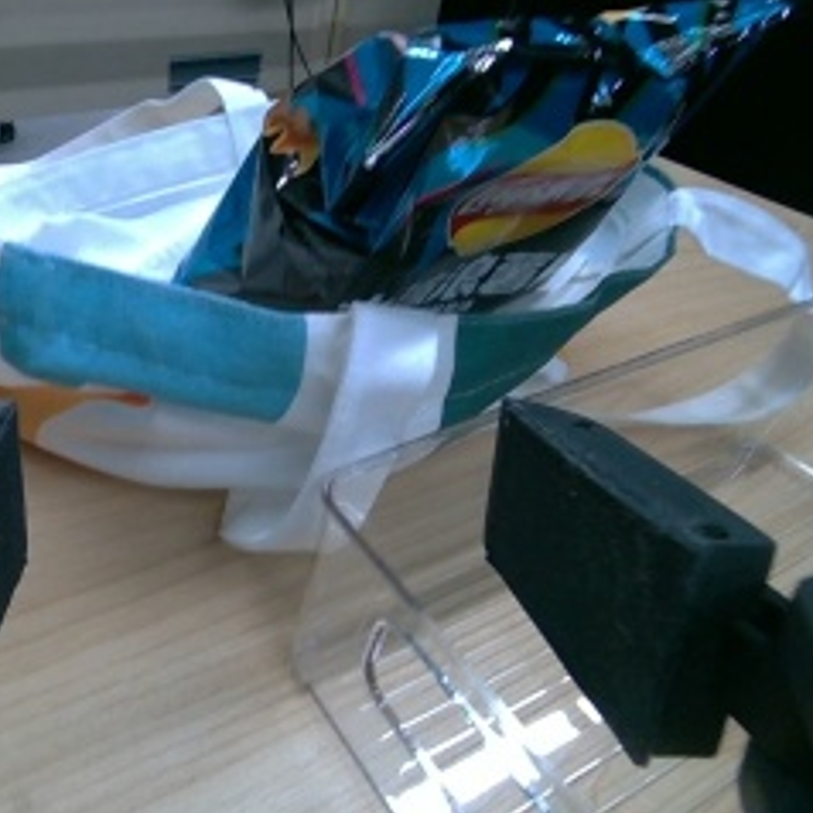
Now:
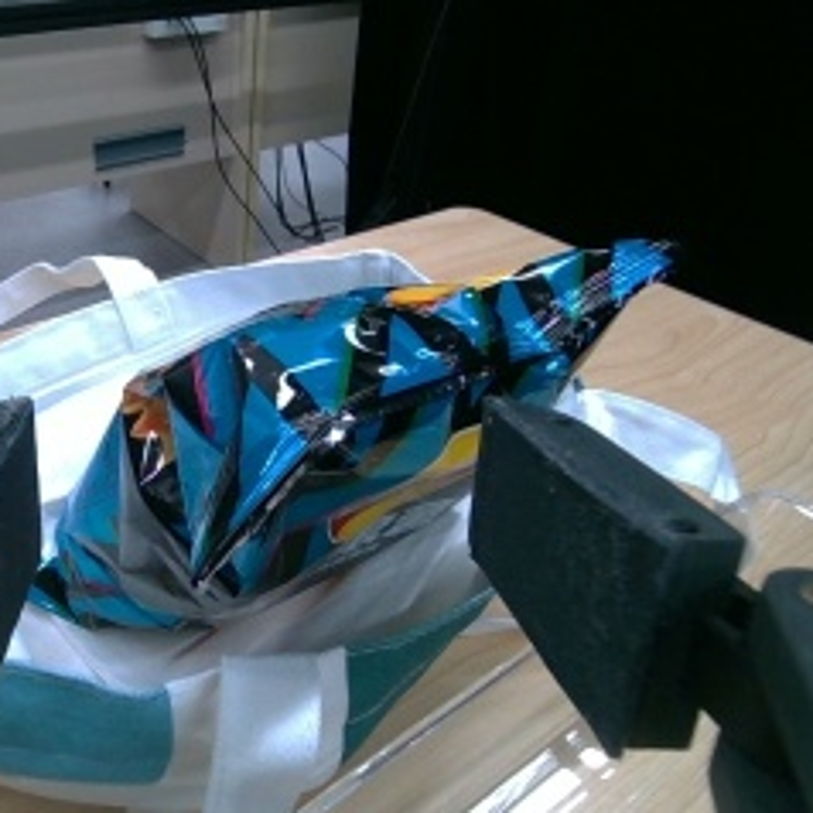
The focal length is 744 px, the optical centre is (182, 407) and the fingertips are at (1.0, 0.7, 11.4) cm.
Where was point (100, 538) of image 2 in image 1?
[225, 263]
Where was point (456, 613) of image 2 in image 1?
[562, 313]
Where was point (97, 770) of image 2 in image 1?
[233, 395]
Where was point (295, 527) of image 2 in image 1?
[426, 194]
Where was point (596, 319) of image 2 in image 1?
[716, 47]
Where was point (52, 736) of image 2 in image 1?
[199, 357]
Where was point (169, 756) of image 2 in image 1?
[296, 388]
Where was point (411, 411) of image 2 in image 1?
[548, 77]
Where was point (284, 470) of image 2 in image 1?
[446, 81]
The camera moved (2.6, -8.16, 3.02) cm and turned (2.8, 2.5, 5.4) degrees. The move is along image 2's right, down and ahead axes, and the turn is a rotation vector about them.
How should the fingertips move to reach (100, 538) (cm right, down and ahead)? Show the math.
Same point in image 1: (225, 263)
Lens distortion: small
With the camera's turn undone = (225, 263) rotated by (-2.8, -2.5, -5.4) degrees = (180, 299)
Disparity in y = 299 − 538 = -239 px
Pixels from centre = 299 − 407 = -108 px
Depth = (focal length × move down − pixels from centre × move ahead) / disparity = (744 × (-8.16) − (-108) × 3.02) / (-239) = (-6071.04 − (-326.16)) / (-239) = -5744.88 / (-239) = 24.0 cm
Right of the camera = (x − centre x) × depth / focal length = (100 − 182) × 24.0 / 744 = -2.6 cm
Down from the camera = (y − centre y) × depth / focal length = (538 − 407) × 24.0 / 744 = 4.2 cm
From the fingertips = (right, down, depth) − fingertips = (-2.6, 4.2, 24.0) − (1.0, 0.7, 11.4) = (-3.6, 3.5, 12.6) cm
If I closed now, would that point be between the fingertips? no
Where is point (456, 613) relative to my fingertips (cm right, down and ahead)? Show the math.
Same point in image 1: (562, 313)
Lens distortion: small
With the camera's turn undone = (562, 313) rotated by (-2.8, -2.5, -5.4) degrees = (511, 318)
Disparity in y = 318 − 613 = -295 px
Pixels from centre = 318 − 407 = -89 px
Depth = (focal length × move down − pixels from centre × move ahead) / disparity = (744 × (-8.16) − (-89) × 3.02) / (-295) = (-6071.04 − (-268.78)) / (-295) = -5802.26 / (-295) = 19.7 cm
Right of the camera = (x − centre x) × depth / focal length = (456 − 182) × 19.7 / 744 = 7.3 cm
Down from the camera = (y − centre y) × depth / focal length = (613 − 407) × 19.7 / 744 = 5.5 cm
From the fingertips = (right, down, depth) − fingertips = (7.3, 5.5, 19.7) − (1.0, 0.7, 11.4) = (6.3, 4.8, 8.3) cm
If I closed now, would that point be between the fingertips? no
